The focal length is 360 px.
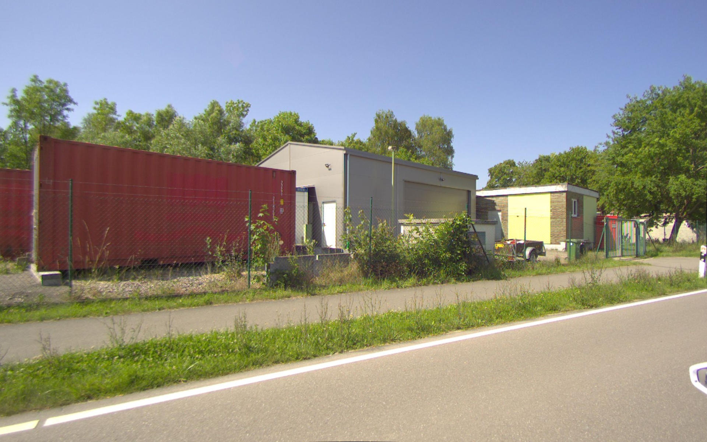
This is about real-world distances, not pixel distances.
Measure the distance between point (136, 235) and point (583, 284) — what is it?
9948mm

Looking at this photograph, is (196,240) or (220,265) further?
(196,240)

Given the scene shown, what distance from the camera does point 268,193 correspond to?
10709 mm

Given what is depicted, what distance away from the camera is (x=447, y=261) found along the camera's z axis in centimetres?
1002

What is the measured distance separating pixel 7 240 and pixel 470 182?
2300 centimetres

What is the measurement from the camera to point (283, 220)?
11.0 metres

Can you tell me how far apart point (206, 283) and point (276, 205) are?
3.84m

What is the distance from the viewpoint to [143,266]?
8907 mm

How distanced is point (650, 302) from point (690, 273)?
463 cm

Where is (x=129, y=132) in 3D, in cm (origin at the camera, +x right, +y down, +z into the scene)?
(-2618, -1015, 4179)

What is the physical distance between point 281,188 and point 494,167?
2685 inches

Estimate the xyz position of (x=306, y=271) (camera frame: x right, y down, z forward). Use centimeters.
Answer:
(-114, 106, 832)

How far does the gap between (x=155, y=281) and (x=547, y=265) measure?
39.1ft

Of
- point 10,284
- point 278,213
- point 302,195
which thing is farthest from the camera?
point 302,195

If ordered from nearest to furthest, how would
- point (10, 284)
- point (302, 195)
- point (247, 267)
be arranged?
point (10, 284), point (247, 267), point (302, 195)

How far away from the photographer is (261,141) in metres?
43.0

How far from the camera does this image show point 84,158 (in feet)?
25.0

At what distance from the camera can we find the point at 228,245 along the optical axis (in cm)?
983

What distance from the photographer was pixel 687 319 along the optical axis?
5888 mm

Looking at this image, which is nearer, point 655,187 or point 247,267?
point 247,267

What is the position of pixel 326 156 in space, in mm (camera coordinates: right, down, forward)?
(-1408, -3063, 17213)

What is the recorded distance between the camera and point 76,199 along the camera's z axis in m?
7.51

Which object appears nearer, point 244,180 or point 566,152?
point 244,180
